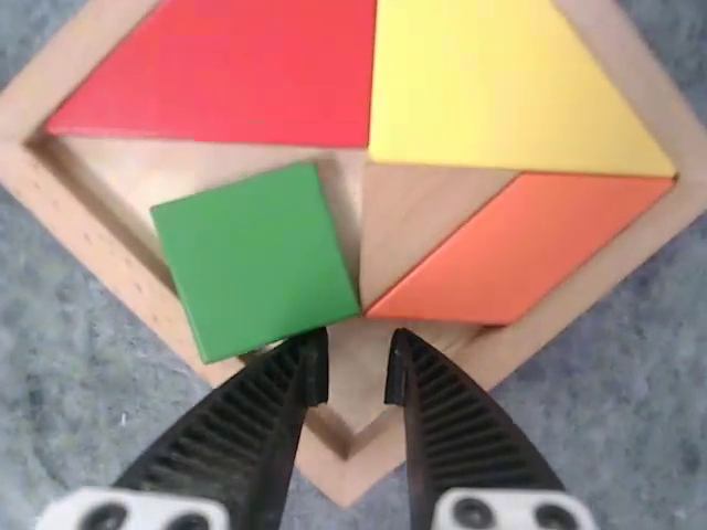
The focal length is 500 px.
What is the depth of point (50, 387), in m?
0.13
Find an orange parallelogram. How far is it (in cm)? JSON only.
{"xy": [520, 248], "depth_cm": 12.4}
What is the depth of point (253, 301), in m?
0.12
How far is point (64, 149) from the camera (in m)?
0.12
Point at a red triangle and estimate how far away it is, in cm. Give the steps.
Pixel: (239, 65)
Edge pixels: (101, 63), (370, 75)
Apparent span = sqrt((370 - 101)^2 + (75 - 63)^2) = 269 px
Physical span ≈ 6.2 cm
Depth = focal length * physical span / apparent span = 500 * 6.2 / 269 = 11.5 cm
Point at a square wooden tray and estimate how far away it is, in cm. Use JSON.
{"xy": [111, 260], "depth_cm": 12.5}
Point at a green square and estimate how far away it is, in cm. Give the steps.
Pixel: (255, 260)
Edge pixels: (176, 287), (337, 234)
Apparent span = sqrt((337 - 176)^2 + (287 - 234)^2) = 169 px
Physical span ≈ 4.0 cm
Depth = focal length * physical span / apparent span = 500 * 4.0 / 169 = 11.8 cm
